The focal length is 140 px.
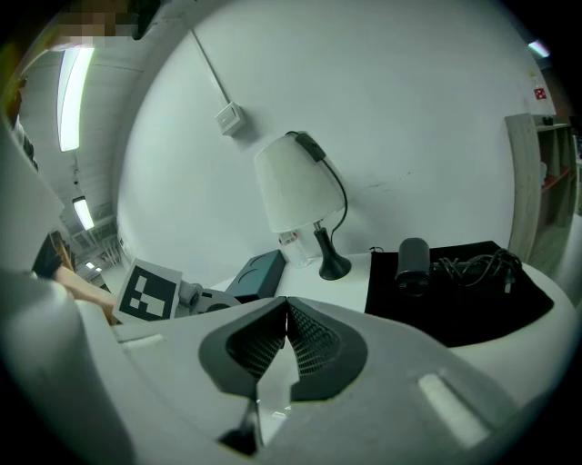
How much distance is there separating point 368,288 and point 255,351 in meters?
0.286

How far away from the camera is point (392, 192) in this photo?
0.346 metres

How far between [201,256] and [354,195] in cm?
86.8

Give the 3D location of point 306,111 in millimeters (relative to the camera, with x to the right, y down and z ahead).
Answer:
(52, -347, 327)

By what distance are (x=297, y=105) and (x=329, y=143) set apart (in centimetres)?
15.4

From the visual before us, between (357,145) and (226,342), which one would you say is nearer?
(226,342)

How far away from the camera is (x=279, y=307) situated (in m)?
0.092

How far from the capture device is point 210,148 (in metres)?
0.464

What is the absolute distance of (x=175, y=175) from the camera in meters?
0.581

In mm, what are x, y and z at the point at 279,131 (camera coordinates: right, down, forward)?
(-30, -307, 375)

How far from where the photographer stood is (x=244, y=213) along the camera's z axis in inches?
21.03

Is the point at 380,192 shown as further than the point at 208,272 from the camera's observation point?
No

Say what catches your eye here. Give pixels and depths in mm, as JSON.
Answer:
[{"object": "white lamp", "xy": [294, 191], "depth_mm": 237}]

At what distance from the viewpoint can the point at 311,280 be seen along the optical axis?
1.309 ft

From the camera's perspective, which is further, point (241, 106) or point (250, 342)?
point (241, 106)

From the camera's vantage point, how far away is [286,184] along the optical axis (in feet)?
0.787

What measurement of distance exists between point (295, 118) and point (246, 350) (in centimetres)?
49.4

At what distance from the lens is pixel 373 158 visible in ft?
1.078
